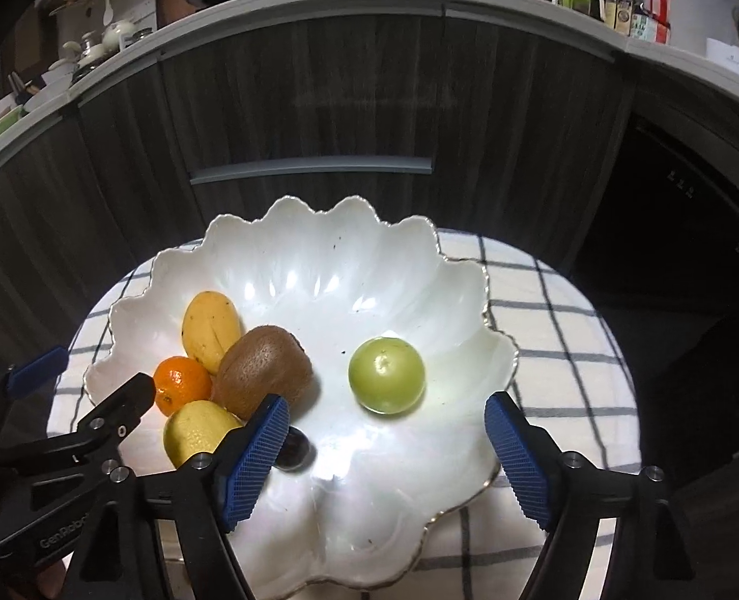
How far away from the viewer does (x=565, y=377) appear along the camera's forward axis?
0.213 meters

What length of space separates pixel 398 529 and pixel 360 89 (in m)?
0.642

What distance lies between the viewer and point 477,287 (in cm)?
19.1

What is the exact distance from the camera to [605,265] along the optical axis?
0.559 metres

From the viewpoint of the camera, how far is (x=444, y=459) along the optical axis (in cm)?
15.1

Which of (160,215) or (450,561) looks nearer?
(450,561)

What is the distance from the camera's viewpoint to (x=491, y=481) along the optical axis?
108 mm

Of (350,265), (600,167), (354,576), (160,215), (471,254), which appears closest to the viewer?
(354,576)

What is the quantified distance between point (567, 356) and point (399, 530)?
0.199 m

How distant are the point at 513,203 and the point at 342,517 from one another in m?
0.703

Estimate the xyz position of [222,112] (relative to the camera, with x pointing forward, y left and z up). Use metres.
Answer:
(0.538, 0.324, 0.407)

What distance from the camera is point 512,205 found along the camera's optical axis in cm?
65.2

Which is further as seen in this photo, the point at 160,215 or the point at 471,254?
the point at 160,215

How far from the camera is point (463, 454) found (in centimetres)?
13.9

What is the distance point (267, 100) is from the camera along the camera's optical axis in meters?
0.525

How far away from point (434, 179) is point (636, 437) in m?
0.606

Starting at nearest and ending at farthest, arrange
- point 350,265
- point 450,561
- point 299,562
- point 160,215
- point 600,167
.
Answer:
point 299,562 → point 450,561 → point 350,265 → point 600,167 → point 160,215

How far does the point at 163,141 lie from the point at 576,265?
1099 mm

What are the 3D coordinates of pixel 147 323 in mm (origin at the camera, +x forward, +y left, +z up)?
(212, 185, -18)

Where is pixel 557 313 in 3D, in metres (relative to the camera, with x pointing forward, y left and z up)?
(0.257, -0.176, -0.012)

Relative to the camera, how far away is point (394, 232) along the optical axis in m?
0.246

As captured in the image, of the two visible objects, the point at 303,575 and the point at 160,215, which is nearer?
the point at 303,575

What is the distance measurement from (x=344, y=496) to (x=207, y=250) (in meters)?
0.226
